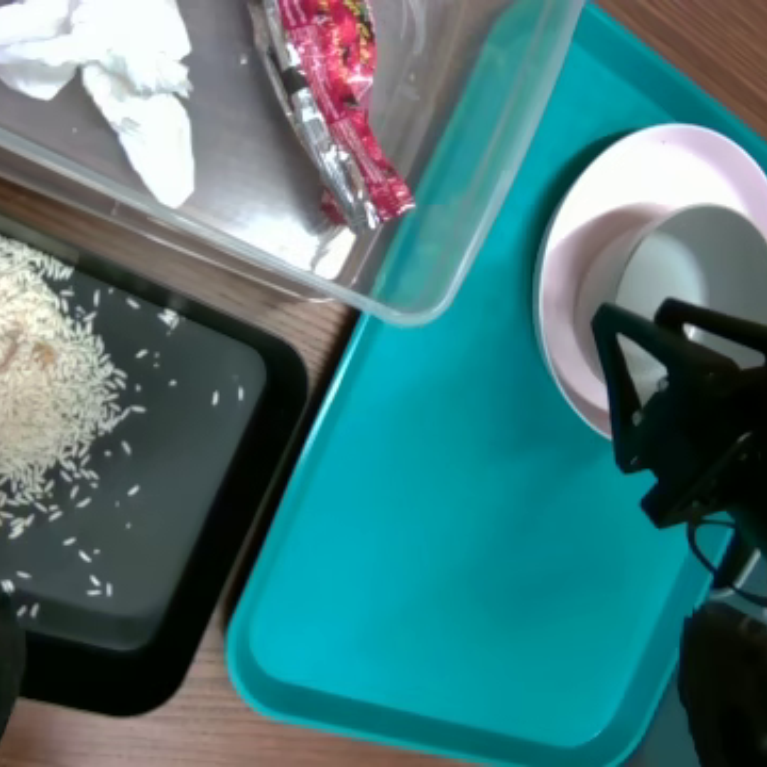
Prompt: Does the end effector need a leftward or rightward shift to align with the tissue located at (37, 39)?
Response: Left.

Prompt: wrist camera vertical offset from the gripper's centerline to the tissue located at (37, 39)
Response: 75 millimetres up.

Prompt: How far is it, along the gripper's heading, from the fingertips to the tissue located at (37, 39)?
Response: 212 millimetres.

